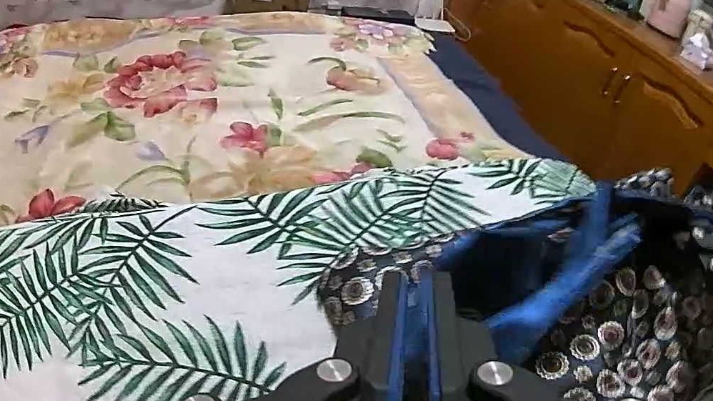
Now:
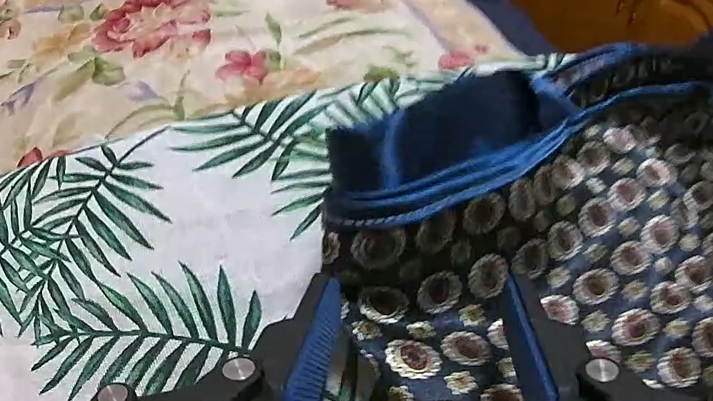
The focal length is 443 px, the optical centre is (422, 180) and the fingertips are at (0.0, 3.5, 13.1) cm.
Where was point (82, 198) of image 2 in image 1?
[123, 255]
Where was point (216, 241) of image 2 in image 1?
[233, 302]
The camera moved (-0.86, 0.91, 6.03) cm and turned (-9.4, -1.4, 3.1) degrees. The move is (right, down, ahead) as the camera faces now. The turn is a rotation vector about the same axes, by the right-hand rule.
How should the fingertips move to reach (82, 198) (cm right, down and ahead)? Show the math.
Same point in image 1: (123, 255)
Lens distortion: too large to triangulate
Depth by eye ~ 16.3 cm
Right of the camera ~ -16.0 cm
Down from the camera ~ 0.8 cm
From the fingertips = (right, down, depth) - fingertips = (-16.0, 0.8, 16.3) - (0.0, 3.5, 13.1) = (-16.0, -2.7, 3.2) cm
Between the fingers? no
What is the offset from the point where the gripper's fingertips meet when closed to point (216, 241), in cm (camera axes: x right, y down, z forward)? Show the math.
Same point in image 1: (233, 302)
Lens distortion: too large to triangulate
Depth by eye ~ 16.8 cm
Right of the camera ~ -8.5 cm
Down from the camera ~ 2.5 cm
From the fingertips = (right, down, depth) - fingertips = (-8.5, 2.5, 16.8) - (0.0, 3.5, 13.1) = (-8.5, -1.0, 3.7) cm
Between the fingers? no
